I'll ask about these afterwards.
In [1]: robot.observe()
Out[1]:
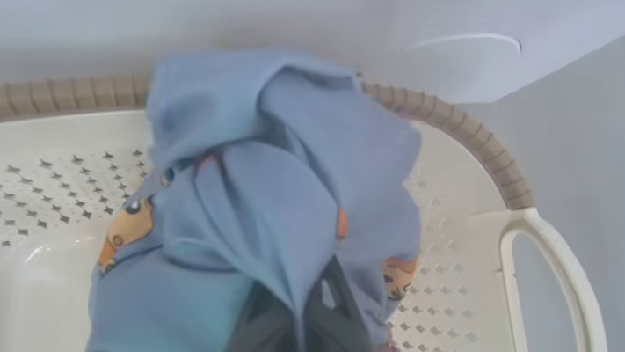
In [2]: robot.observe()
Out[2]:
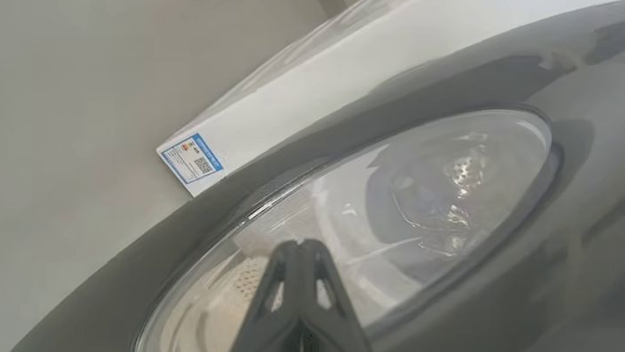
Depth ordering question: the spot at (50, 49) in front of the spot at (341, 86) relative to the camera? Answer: Nope
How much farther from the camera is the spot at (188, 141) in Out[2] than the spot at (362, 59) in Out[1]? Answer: 463 mm
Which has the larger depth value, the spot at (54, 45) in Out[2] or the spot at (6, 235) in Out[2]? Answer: The spot at (54, 45) in Out[2]
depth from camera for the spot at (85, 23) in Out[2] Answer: Approx. 649 mm
